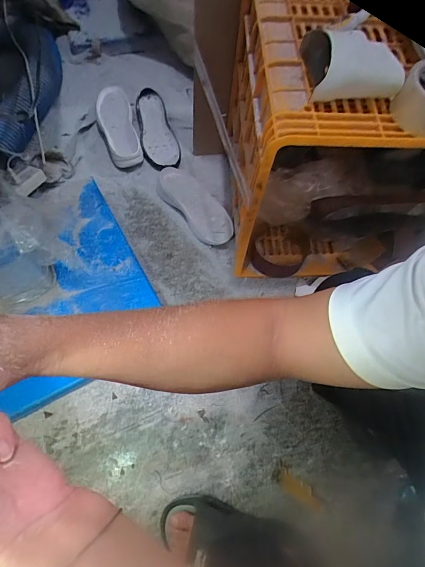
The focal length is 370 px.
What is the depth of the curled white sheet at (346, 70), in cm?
52.0
